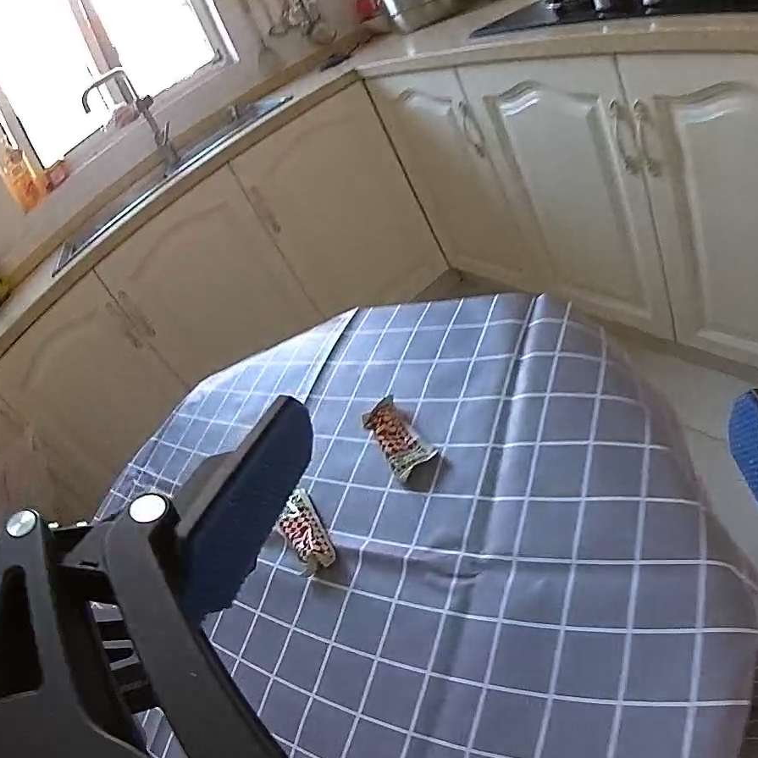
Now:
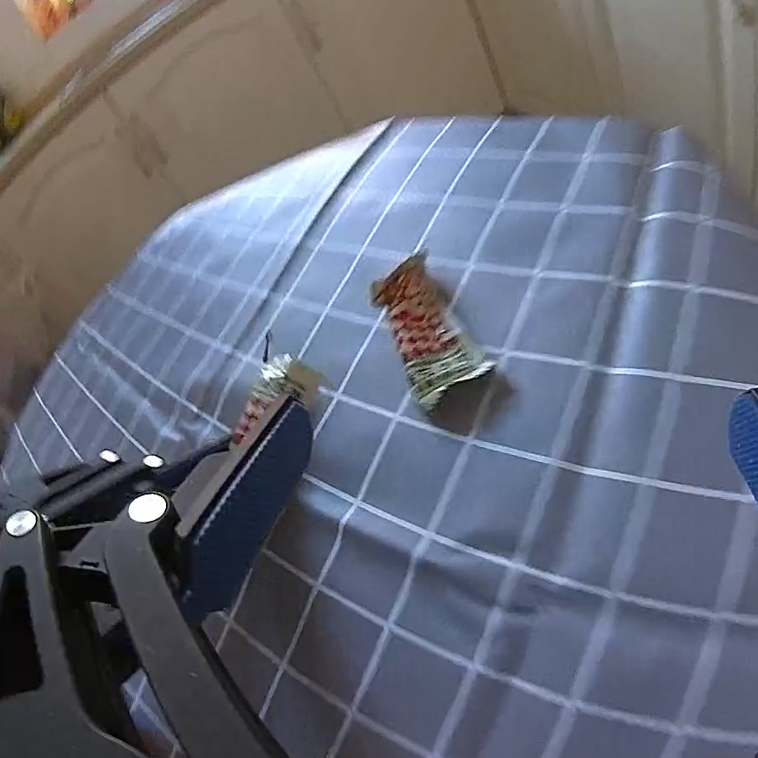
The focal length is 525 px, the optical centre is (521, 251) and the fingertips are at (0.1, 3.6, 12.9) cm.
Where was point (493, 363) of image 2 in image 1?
[438, 451]
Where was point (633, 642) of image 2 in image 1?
[526, 581]
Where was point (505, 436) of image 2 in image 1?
[449, 489]
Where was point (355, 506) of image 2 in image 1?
[367, 541]
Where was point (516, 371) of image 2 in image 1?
[452, 454]
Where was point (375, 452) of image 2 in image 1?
[377, 511]
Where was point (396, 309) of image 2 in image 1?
[379, 429]
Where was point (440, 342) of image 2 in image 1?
[407, 445]
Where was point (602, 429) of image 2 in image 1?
[500, 476]
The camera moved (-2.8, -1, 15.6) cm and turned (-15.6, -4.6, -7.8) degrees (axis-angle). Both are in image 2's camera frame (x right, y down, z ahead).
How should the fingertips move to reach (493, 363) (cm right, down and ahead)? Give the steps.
Match in image 1: (438, 451)
Lens distortion: too large to triangulate
Estimated depth ≈ 20.3 cm
Right of the camera = (x − centre x) × depth / focal length = (493 − 521) × 20.3 / 525 = -1.1 cm
Down from the camera = (y − centre y) × depth / focal length = (363 − 251) × 20.3 / 525 = 4.3 cm
From the fingertips = (right, down, depth) − fingertips = (-1.1, 4.3, 20.3) − (0.1, 3.6, 12.9) = (-1.2, 0.7, 7.4) cm
Between the fingers? no
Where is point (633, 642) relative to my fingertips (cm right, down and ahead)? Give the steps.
Match in image 1: (526, 581)
Lens distortion: noticeable, but triangulation still works here
Without the rotation = (526, 581) rotated by (15.6, 4.6, 7.8) degrees = (535, 408)
Parallax in y = 408 − 642 = -234 px
Pixels from centre = 408 − 251 = 157 px
Depth = (focal length × move down − pixels from centre × move ahead) / parallax = (525 × (-1) − 157 × 15.6) / (-234) = (-525 − 2449.2) / (-234) = -2974.2 / (-234) = 12.7 cm
Right of the camera ≈ 3.5 cm
Down from the camera ≈ 12.2 cm
From the fingertips = (right, down, depth) − fingertips = (3.5, 12.2, 12.7) − (0.1, 3.6, 12.9) = (3.4, 8.6, -0.2) cm
Between the fingers? no
